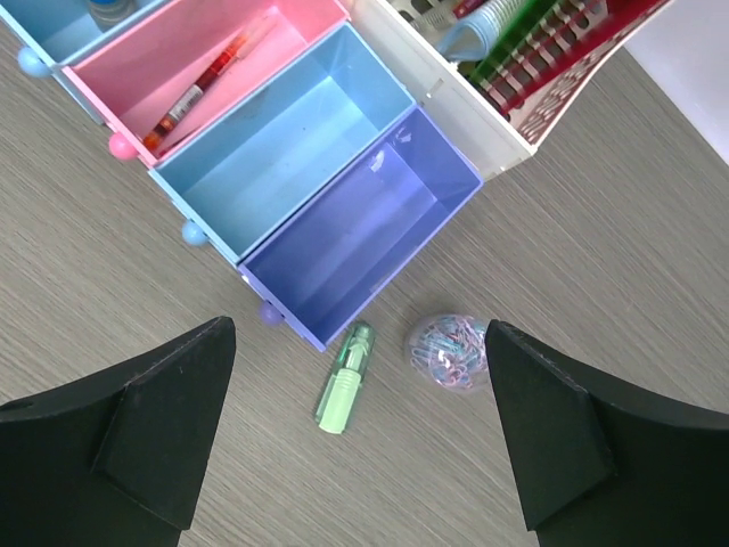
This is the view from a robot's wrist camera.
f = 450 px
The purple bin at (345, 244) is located 0.216 metres from the end effector's fingertips.
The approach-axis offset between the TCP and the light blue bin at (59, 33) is 0.255 metres.
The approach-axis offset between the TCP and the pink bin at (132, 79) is 0.213 metres.
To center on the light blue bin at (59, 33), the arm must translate left.
